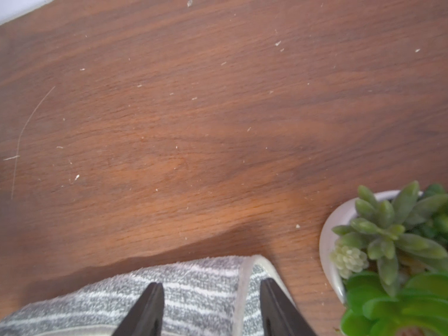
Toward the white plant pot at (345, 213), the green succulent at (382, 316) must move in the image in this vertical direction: up.
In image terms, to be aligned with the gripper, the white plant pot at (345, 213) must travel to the left.
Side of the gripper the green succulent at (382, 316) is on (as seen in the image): right
